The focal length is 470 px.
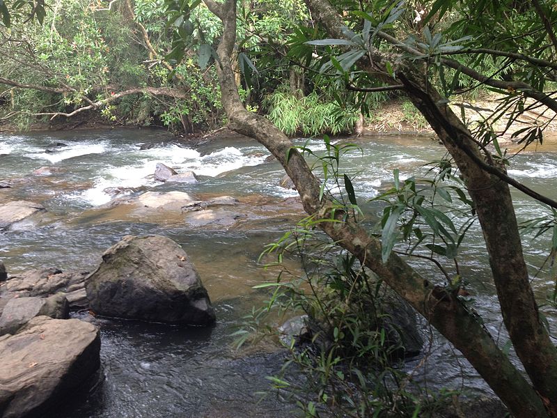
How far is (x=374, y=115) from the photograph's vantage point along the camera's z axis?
1372 centimetres

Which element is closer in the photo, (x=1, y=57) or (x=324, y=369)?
(x=324, y=369)

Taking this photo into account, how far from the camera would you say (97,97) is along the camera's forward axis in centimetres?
1186

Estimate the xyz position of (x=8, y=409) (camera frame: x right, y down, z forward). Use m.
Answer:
(-1.48, 1.10, 2.59)

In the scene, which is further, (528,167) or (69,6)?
(69,6)

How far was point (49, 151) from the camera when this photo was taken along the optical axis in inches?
474

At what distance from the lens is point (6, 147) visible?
12.8 meters

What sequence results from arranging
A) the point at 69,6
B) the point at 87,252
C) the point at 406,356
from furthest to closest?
the point at 69,6 > the point at 87,252 > the point at 406,356

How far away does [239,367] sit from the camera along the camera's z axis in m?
3.19

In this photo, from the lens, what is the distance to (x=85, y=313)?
4.00 metres

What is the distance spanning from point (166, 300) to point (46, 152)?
9946mm

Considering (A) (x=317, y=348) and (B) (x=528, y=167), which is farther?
(B) (x=528, y=167)

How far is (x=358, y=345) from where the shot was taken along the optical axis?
215 centimetres

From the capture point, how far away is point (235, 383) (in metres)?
3.02

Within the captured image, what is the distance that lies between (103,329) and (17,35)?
8769 millimetres

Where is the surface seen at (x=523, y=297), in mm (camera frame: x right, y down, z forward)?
(817, 296, 1574)

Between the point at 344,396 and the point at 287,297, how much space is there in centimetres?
163

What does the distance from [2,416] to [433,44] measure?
110 inches

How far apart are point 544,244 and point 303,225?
4.28 m

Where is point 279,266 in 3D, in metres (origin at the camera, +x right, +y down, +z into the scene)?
(0.01, 0.56, 4.65)

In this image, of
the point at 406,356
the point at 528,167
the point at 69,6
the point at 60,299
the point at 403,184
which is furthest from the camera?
the point at 69,6

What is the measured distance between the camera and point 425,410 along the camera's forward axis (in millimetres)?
2039

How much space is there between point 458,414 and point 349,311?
28.7 inches
